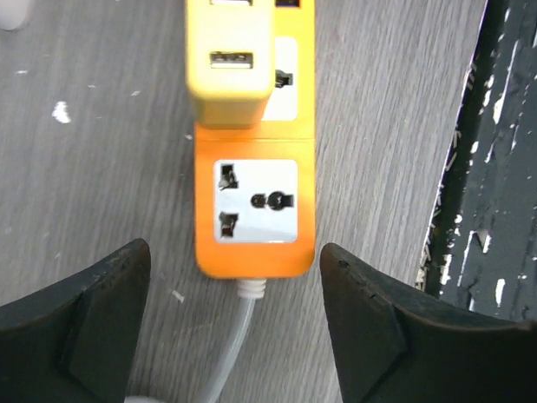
Ignoring sideways offset, the yellow USB plug at (231, 73) is ahead of the fingertips along the approach axis by 1.4 cm.
